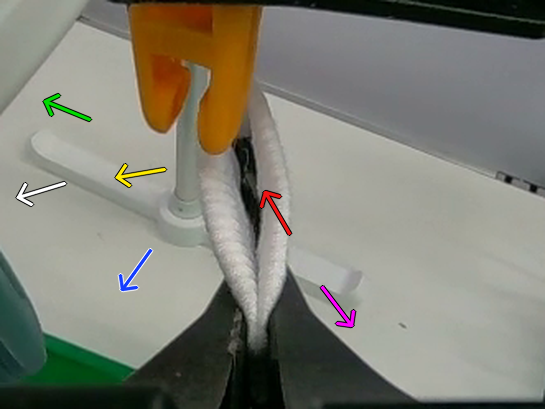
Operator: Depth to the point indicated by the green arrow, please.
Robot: The camera is 73.2 cm from the point indicated by the green arrow.
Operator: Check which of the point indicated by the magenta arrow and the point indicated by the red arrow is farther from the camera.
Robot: The farther one is the point indicated by the magenta arrow.
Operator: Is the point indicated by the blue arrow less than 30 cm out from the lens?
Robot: no
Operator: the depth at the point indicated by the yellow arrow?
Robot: About 64.1 cm.
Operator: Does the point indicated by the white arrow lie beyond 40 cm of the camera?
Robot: yes
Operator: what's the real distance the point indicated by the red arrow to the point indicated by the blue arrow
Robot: About 46.9 cm apart.
